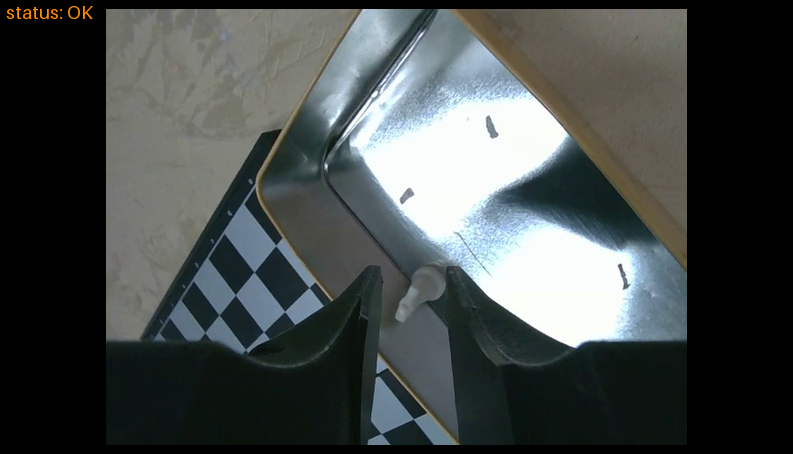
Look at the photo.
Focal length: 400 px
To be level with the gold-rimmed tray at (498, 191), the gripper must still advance 40 millimetres.
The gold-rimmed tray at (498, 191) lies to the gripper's right.
